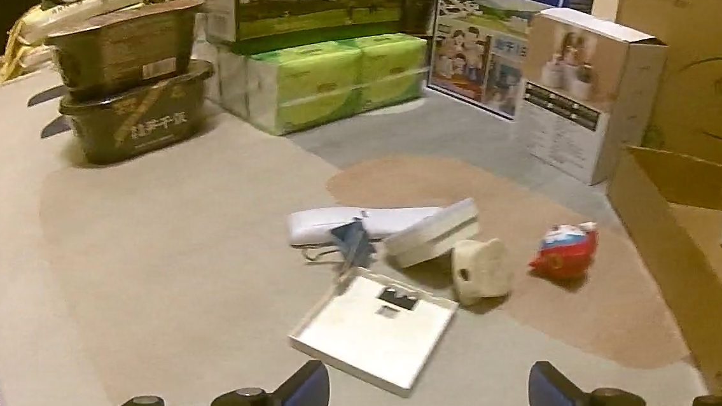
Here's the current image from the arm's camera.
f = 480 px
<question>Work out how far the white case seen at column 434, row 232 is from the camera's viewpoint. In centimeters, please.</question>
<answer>Approximately 34.1 cm.</answer>
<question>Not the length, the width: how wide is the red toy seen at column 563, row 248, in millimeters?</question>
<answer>That'd be about 47 mm.</answer>
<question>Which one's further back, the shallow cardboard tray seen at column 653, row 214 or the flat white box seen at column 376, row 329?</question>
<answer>The shallow cardboard tray sits farther back.</answer>
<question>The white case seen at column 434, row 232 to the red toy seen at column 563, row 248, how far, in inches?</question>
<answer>The distance is about 4.3 in.</answer>
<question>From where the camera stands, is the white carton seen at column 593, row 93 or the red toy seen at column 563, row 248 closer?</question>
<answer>The red toy is nearer the lens.</answer>
